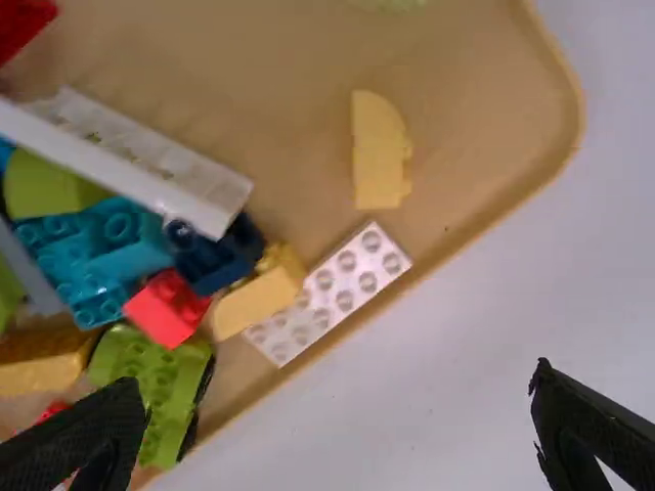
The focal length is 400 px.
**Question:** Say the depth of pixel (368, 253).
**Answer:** 0.207m

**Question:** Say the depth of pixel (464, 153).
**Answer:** 0.195m

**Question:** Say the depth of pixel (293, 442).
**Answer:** 0.267m

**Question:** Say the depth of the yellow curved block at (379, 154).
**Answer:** 0.167m

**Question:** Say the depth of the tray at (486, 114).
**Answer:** 0.188m

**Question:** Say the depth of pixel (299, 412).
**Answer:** 0.258m

